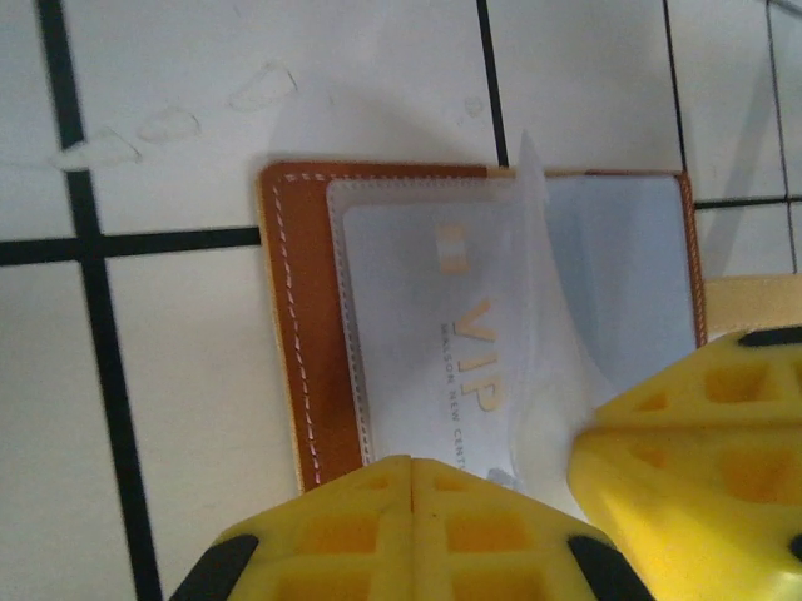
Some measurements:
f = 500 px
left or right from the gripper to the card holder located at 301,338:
Left
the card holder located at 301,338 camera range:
10 centimeters
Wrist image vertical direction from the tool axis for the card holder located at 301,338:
Up
